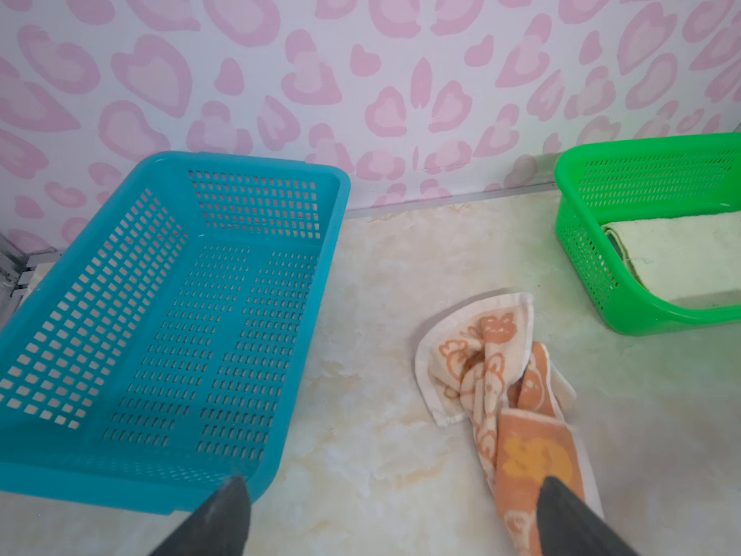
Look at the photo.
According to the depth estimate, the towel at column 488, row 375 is three hundred thirty-eight millimetres from the camera.
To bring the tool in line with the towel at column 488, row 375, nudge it right.
